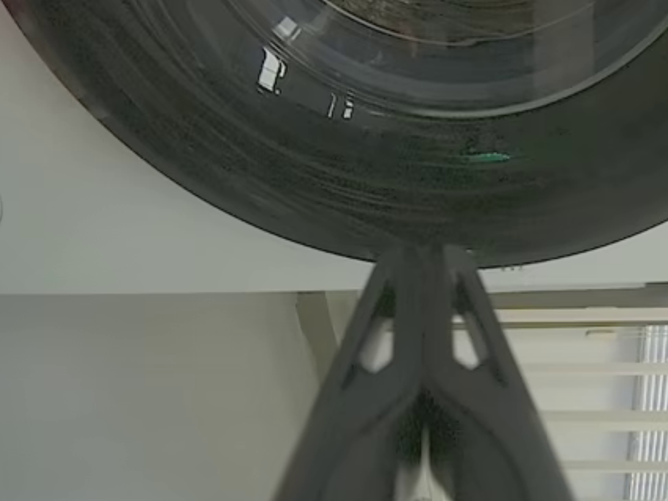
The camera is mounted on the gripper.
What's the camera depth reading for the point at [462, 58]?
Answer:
18.4 in
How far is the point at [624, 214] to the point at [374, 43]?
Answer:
7.5 in
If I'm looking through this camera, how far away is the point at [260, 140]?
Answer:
19.1 in
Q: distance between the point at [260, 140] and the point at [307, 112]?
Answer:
1.4 in
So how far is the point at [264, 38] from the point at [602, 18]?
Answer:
8.0 in
